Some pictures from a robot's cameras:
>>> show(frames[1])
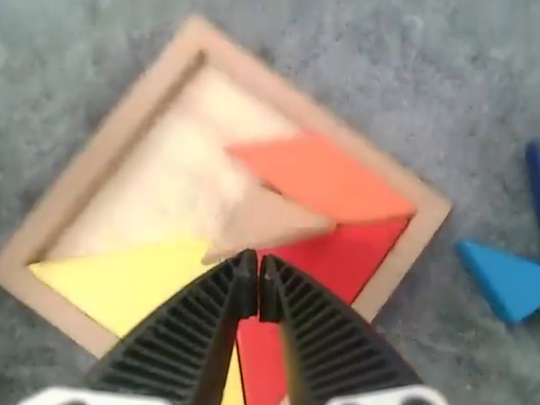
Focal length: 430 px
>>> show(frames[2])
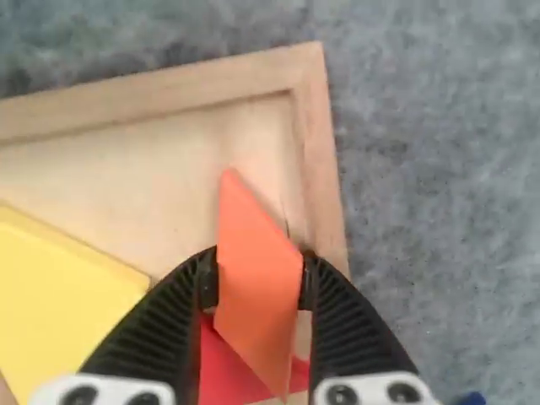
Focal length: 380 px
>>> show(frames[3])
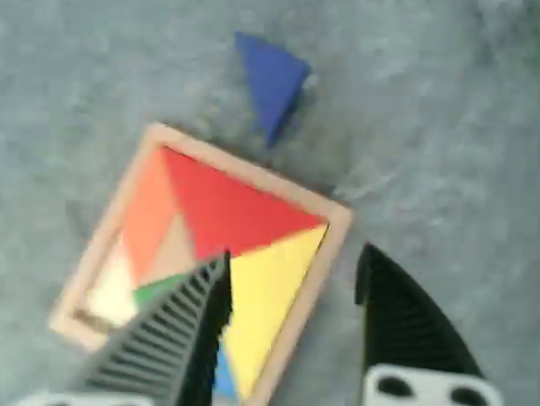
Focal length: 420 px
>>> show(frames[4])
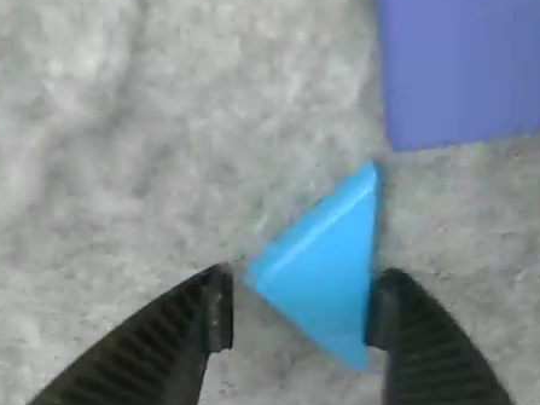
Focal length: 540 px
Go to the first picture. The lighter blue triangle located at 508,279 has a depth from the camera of 153mm.
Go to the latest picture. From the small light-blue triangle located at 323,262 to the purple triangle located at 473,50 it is 48mm.
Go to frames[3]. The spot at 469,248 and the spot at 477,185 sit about 32mm from each other.
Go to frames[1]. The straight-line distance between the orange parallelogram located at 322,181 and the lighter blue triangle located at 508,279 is 77mm.
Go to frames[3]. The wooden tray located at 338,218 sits 215mm from the camera.
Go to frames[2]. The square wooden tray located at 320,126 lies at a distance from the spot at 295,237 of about 35mm.
